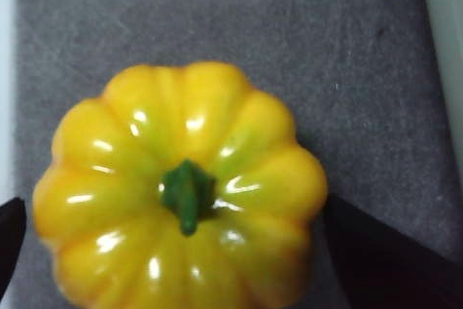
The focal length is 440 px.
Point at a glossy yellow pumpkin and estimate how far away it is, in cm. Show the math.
Location: (176, 200)
Edge pixels: (33, 201), (324, 201)
Size in the image = 324 - 33 = 291 px
Physical size ~ 7.4 cm
Depth = focal length * physical size / size in the image = 440 * 7.4 / 291 = 11.2 cm
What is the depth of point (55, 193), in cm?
10.7
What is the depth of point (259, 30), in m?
0.171
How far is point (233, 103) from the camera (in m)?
0.115
